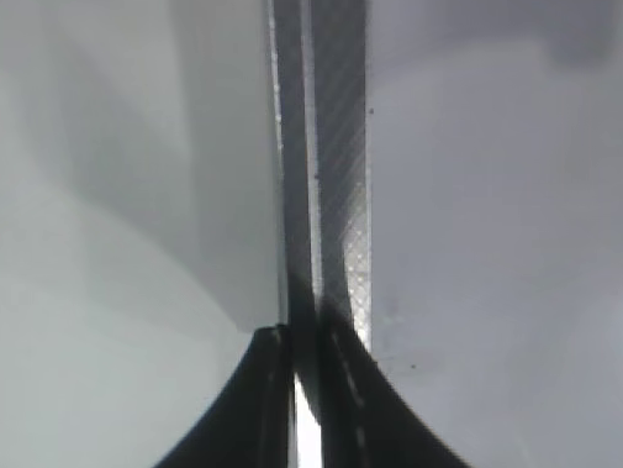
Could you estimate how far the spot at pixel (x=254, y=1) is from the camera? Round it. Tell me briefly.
Around 10 centimetres.
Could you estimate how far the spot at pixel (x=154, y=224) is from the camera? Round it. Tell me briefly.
Around 12 centimetres.
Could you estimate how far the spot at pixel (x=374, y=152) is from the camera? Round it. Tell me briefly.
Around 11 centimetres.
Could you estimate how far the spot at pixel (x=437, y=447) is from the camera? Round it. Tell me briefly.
Around 8 centimetres.
